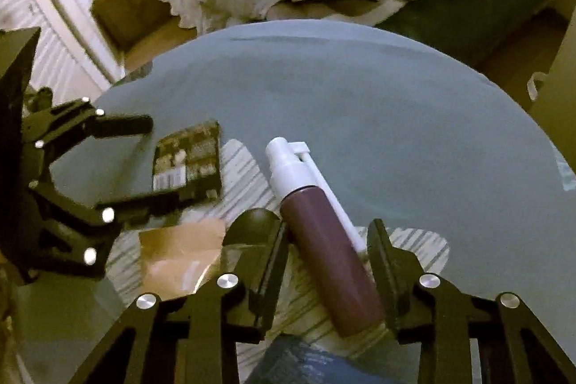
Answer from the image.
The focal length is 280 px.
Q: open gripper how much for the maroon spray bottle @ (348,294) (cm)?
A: 2.2 cm
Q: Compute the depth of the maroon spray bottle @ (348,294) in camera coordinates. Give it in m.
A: 0.104 m
